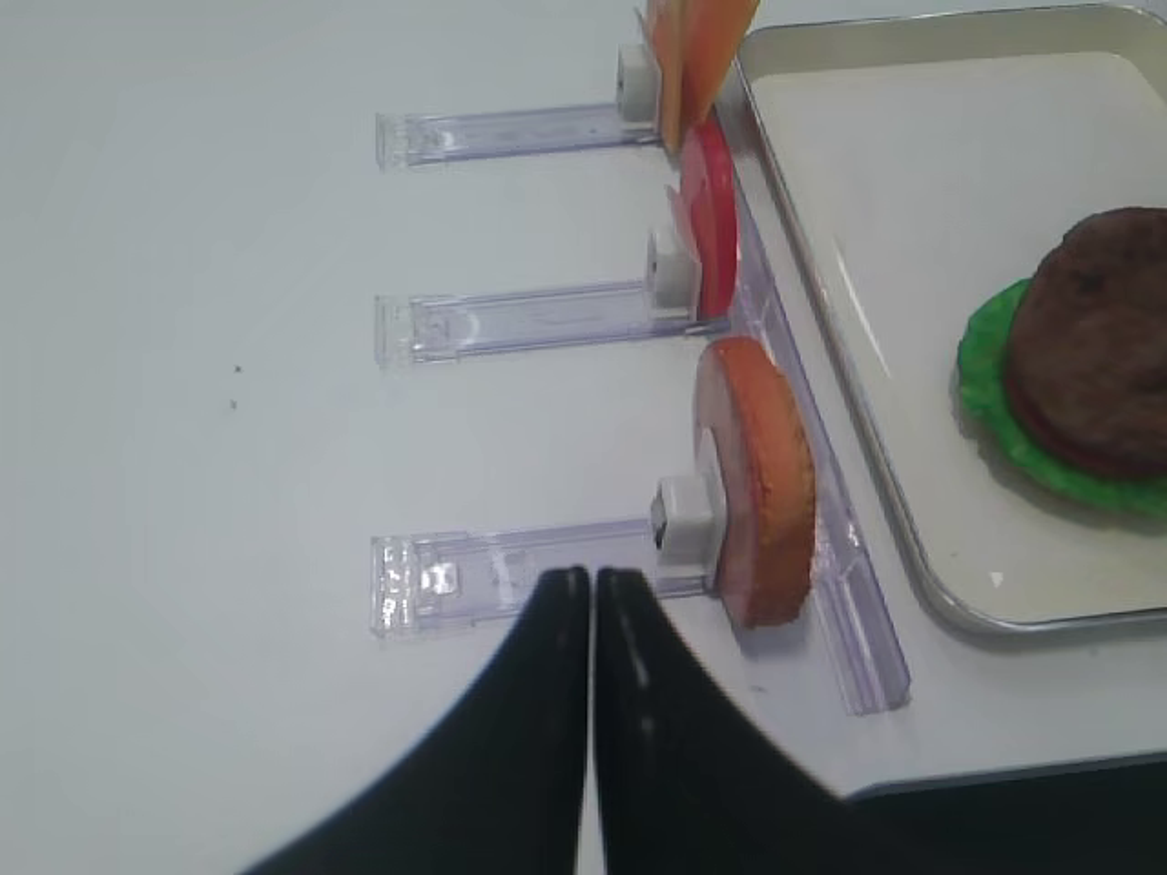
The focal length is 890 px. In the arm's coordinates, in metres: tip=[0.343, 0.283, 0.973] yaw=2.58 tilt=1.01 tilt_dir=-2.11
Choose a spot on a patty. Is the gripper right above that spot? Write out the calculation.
Patty: at (1087, 336)
Where the gripper would land: (618, 867)
Offset right in the image ~ 0.179 m
Offset up in the image ~ 0.164 m
Image right, in the arm's axes = (cos(yaw), sin(yaw)) = (cos(2.58), sin(2.58)) = (-0.846, 0.533)
Image up, in the arm's axes = (-sin(yaw), cos(yaw)) = (-0.533, -0.846)
Move = offset right * image right + offset up * image up = 0.179 * (-0.846, 0.533) + 0.164 * (-0.533, -0.846) = (-0.239, -0.043) m
New position = tip + move = (0.343, 0.283) + (-0.239, -0.043) = (0.104, 0.240) m
Distance to move = sqrt((-0.239)**2 + (-0.043)**2) = 0.243 m
Lined up (within 0.02 m)? 0.243 >= 0.02, so no
